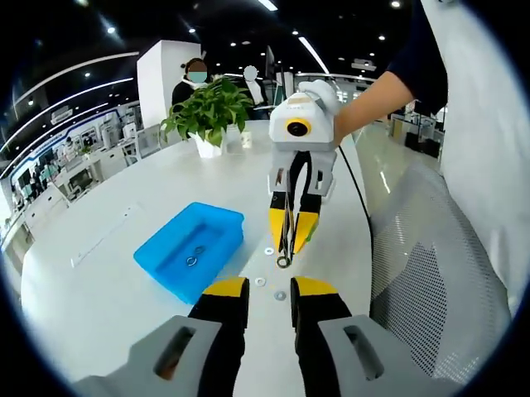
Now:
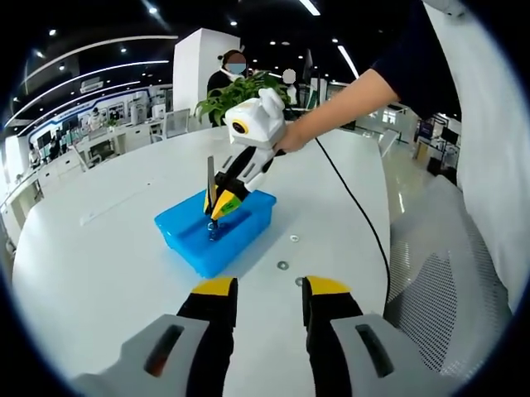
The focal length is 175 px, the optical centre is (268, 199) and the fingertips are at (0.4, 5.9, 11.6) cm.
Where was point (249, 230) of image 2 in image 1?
[224, 250]
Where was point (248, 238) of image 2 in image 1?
[224, 258]
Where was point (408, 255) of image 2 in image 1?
[390, 247]
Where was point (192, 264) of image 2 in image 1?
[174, 292]
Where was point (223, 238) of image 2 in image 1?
[200, 262]
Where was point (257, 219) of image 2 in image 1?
[230, 238]
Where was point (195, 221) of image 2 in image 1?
[174, 248]
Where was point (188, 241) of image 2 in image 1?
[168, 270]
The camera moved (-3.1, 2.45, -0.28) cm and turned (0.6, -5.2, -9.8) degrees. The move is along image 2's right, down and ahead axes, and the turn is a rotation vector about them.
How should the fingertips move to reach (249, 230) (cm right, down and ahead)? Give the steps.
Match in image 1: (224, 250)
Lens distortion: too large to triangulate
Depth by eye ≈ 25.3 cm
Right of the camera = (x - centre x) · depth / focal length = (249 - 268) · 25.3 / 175 = -2.7 cm
Down from the camera = (y - centre y) · depth / focal length = (230 - 199) · 25.3 / 175 = 4.5 cm
Offset = (right, down, depth) - fingertips = (-2.7, 4.5, 25.3) - (0.4, 5.9, 11.6) = (-3.1, -1.4, 13.7) cm
Would the fingertips close on that exact spot? no
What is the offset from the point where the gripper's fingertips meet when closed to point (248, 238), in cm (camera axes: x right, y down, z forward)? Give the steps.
Match in image 1: (224, 258)
Lens distortion: too large to triangulate
Depth by eye ≈ 26.0 cm
Right of the camera ≈ -3.0 cm
Down from the camera ≈ 6.0 cm
Offset = (right, down, depth) - fingertips = (-3.0, 6.0, 26.0) - (0.4, 5.9, 11.6) = (-3.4, 0.1, 14.4) cm
Would the fingertips close on that exact spot? no
